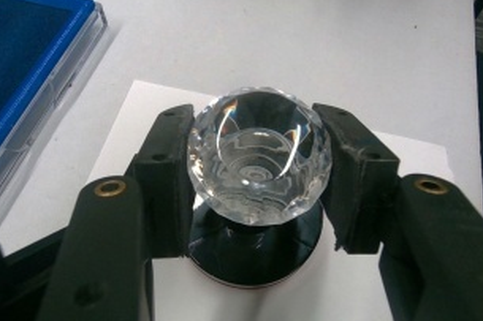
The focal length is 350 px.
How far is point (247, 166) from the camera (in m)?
0.089
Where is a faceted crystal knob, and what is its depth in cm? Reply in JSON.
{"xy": [258, 141], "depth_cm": 9.1}
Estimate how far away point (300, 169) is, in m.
0.088
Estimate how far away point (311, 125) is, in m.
0.090
